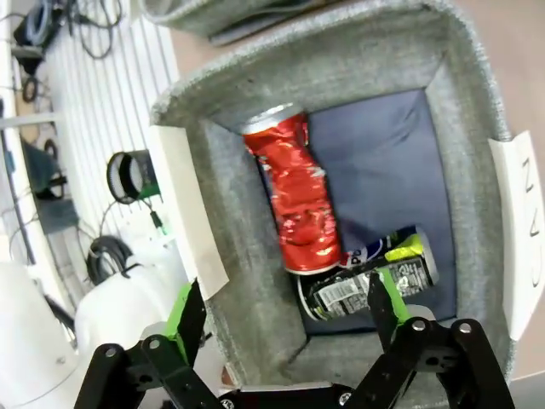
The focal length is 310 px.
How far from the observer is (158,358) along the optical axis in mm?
88

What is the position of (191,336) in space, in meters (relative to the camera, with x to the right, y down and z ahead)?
(-0.030, 0.050, 0.117)

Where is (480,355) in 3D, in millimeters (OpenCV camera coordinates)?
(66, 44, 72)

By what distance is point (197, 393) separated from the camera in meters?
0.07

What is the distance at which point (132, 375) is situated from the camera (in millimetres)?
88

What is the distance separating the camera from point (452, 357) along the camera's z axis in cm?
8.2

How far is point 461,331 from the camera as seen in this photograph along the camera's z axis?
8.3cm

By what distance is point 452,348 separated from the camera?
0.08 meters

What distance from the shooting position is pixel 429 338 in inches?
3.42

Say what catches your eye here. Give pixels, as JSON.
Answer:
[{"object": "black can", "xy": [366, 276]}, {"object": "dented red can", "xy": [298, 205]}, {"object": "basket", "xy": [341, 60]}]

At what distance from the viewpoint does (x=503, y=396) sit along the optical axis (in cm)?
5.7

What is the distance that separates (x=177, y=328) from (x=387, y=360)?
0.07m
